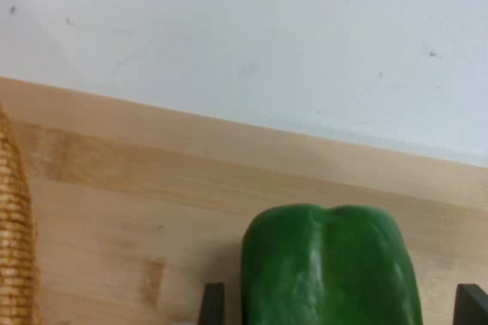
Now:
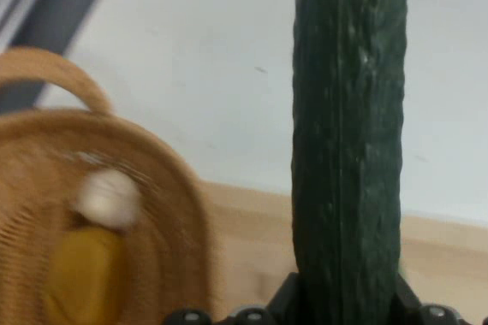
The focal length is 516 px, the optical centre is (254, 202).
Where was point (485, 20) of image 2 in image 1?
out of view
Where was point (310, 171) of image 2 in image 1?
moved
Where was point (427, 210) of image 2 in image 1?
[439, 152]
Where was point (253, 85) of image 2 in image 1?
out of view
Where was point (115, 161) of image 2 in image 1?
out of view
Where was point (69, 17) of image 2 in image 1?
out of view
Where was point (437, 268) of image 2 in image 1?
[454, 254]
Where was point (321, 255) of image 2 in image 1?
moved
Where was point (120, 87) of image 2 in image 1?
out of view
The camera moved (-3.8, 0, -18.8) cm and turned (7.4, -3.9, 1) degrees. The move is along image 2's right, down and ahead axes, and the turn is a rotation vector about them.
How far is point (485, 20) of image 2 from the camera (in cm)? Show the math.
Same point in image 1: out of view, so can't triangulate
Depth by eye ≈ 49.9 cm
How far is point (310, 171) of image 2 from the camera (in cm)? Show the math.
Same point in image 1: it moved, so can't triangulate
Depth by eye ≈ 14.9 cm
